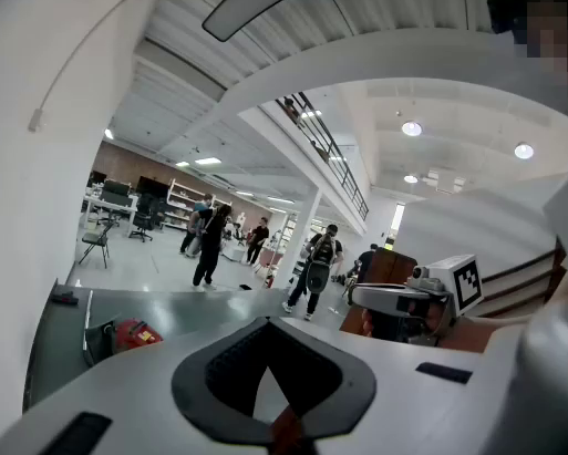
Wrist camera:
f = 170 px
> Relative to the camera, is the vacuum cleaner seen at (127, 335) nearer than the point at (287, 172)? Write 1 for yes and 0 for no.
1
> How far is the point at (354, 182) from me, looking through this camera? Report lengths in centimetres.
Somewhere near 543.7cm.
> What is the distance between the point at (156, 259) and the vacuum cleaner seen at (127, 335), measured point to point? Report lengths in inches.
The distance is about 120.8in.
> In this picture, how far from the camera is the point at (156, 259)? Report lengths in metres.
Looks like 2.956m.
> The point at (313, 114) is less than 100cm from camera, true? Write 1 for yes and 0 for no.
0
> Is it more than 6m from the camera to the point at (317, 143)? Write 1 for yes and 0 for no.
0
